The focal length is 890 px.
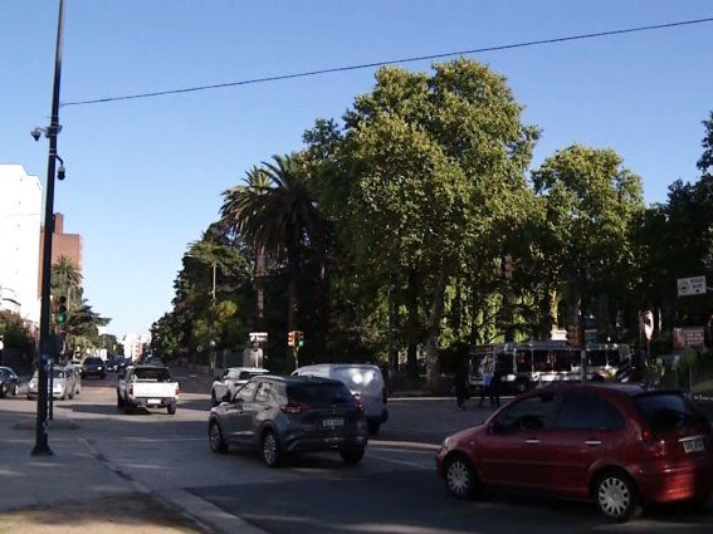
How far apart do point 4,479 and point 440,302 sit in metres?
39.4

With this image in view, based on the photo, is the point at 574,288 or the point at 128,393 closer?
the point at 128,393

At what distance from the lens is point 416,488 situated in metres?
13.3

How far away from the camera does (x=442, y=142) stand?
49.4 meters

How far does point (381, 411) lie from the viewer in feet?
78.1

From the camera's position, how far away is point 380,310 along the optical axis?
61.0 metres

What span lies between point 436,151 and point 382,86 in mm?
6926

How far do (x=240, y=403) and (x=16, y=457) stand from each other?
4.28m

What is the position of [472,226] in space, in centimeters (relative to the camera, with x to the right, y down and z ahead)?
(610, -212, 4682)

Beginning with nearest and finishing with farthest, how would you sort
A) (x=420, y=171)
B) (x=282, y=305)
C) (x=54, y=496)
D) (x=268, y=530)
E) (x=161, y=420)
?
(x=268, y=530) < (x=54, y=496) < (x=161, y=420) < (x=420, y=171) < (x=282, y=305)

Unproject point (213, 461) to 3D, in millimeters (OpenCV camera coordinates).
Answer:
(-2716, 3693, 16870)

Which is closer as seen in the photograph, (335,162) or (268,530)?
(268,530)

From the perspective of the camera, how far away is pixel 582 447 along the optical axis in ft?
34.1

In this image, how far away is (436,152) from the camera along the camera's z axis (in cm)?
4643

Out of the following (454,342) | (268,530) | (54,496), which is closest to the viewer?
(268,530)

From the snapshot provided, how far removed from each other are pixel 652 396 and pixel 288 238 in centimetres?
4928

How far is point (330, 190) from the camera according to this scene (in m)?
50.5

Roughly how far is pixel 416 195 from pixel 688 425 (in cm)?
3646

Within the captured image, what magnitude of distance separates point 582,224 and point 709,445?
167 ft

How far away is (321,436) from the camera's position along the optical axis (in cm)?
1573

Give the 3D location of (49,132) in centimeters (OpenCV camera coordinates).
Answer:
(-642, -282, 1865)

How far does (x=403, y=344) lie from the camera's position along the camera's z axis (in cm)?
5519
